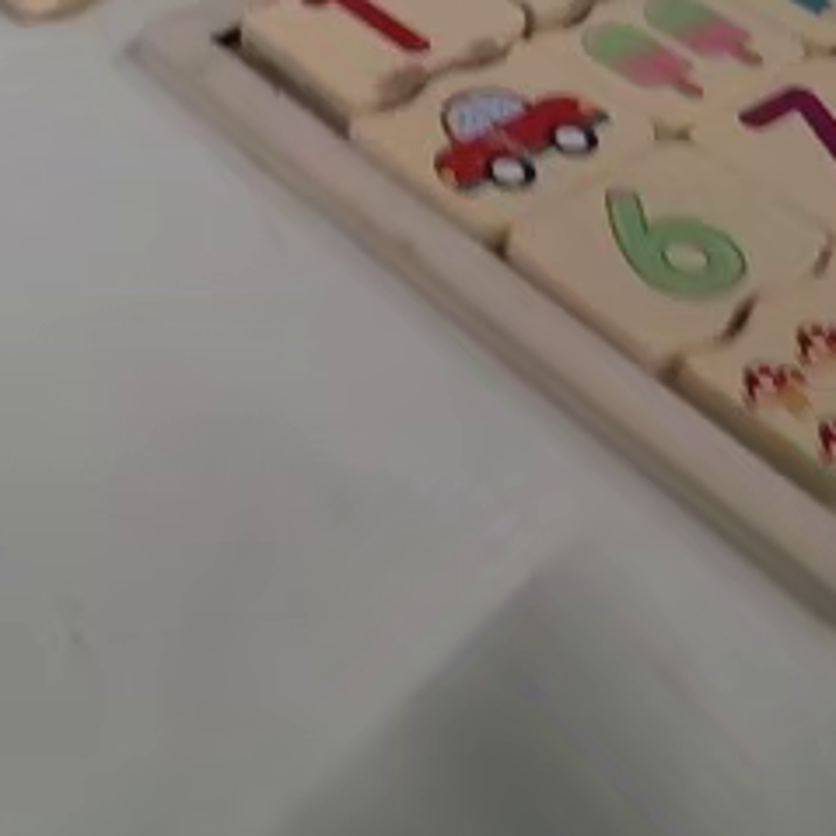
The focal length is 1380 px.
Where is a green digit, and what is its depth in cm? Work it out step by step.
Pixel: (648, 246)
Endpoints: (613, 228), (739, 279)
Size in the image = √((739 − 613)² + (279 − 228)²) = 136 px
True size ≈ 1.7 cm
Depth = focal length × true size ÷ size in the image = 1380 × 1.7 ÷ 136 = 17.2 cm
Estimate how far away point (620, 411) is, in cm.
15.6
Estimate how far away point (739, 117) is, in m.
0.192
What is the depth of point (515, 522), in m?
0.146
